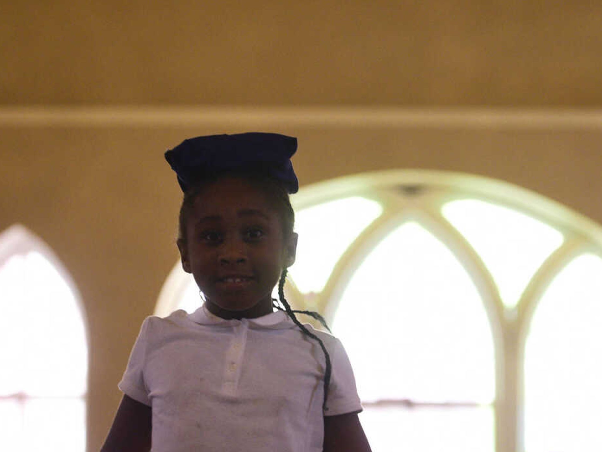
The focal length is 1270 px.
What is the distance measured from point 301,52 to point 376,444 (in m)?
2.39

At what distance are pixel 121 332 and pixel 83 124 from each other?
1.26 metres

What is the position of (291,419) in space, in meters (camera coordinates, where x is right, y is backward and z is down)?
(-0.01, -1.62, 0.25)

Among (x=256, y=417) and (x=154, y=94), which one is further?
(x=154, y=94)

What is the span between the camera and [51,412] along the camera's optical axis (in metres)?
7.72

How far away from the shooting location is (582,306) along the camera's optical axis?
7.76 meters

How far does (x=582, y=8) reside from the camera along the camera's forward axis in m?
7.61

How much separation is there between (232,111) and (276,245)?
5.84 m

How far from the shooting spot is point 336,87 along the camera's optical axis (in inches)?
298

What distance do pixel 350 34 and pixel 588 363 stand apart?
2449mm

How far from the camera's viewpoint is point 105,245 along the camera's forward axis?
7.54 metres

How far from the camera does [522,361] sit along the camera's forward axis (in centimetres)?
762

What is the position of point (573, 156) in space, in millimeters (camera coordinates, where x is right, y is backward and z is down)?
(1605, -7474, -407)

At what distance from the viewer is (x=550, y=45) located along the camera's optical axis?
24.9 ft

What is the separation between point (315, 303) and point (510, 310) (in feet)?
3.89

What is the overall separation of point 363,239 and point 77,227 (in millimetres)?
1725

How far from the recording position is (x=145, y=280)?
24.6 ft

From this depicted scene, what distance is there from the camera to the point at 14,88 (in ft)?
25.2

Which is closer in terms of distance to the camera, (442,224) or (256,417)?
(256,417)

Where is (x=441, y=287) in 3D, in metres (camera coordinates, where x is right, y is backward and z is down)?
(0.86, -7.80, 0.38)
